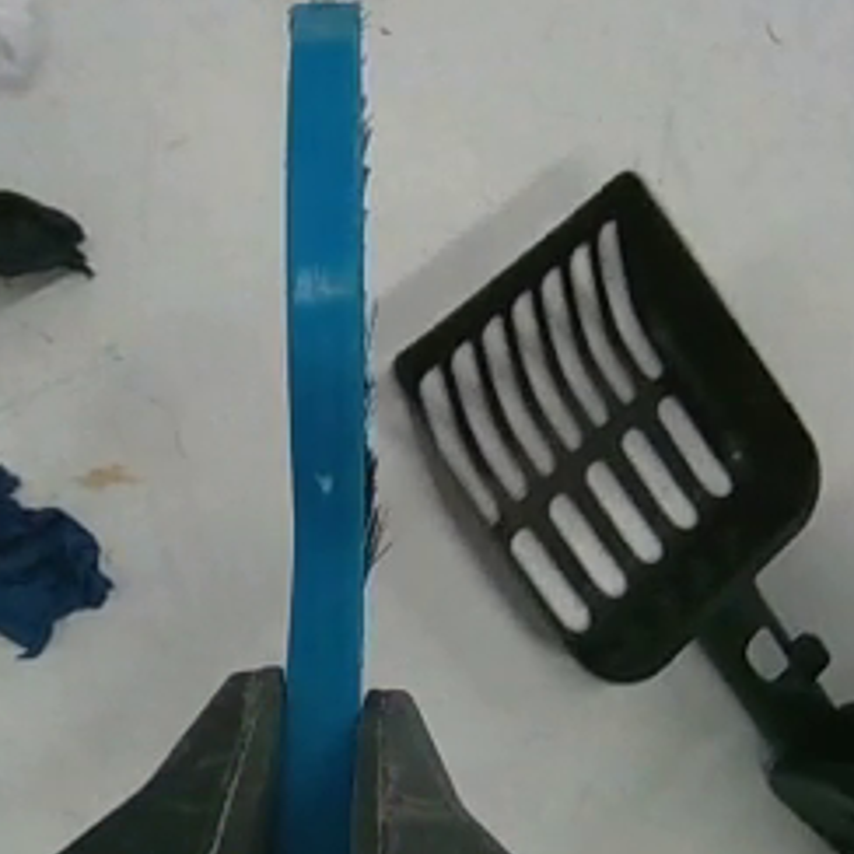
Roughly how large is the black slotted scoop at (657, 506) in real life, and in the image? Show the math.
Real size ≈ 12.7 cm
Opposite edges: (502, 274), (747, 641)
Size in the image = √((747 - 502)² + (641 - 274)²) = 441 px
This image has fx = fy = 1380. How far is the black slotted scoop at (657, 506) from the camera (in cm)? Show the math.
Distance = focal length × real size / size in the image = 1380 × 12.7 / 441 = 39.7 cm
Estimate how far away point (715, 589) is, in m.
0.391
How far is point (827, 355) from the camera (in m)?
0.430
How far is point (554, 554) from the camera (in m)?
0.393
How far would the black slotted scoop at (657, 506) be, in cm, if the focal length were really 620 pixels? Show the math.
Distance = focal length × real size / size in the image = 620 × 12.7 / 441 = 17.9 cm
